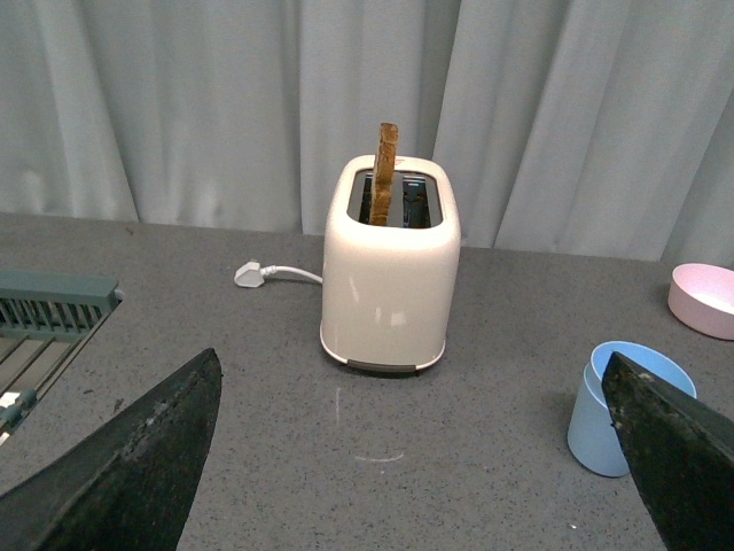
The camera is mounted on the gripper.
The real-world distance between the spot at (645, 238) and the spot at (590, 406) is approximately 44 centimeters.
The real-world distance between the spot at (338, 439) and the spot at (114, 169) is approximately 55 centimeters.
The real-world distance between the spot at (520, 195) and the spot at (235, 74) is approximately 43 centimeters.
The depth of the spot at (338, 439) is 41 centimeters.
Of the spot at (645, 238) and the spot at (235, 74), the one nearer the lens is the spot at (235, 74).
